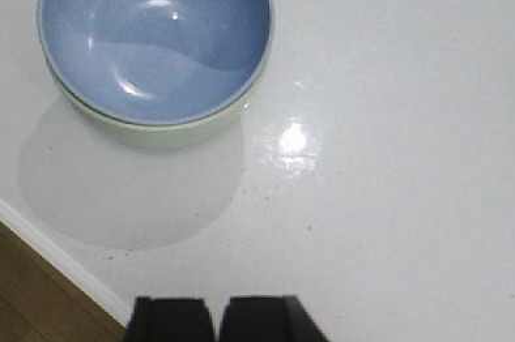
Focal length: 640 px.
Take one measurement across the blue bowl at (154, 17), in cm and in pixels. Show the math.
Real span ≈ 13.4 cm
Opposite edges: (38, 19), (271, 19)
Span in the image = 271 − 38 = 233 px
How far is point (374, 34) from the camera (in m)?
0.47
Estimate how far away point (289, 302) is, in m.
0.11
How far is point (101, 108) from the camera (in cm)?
34.7
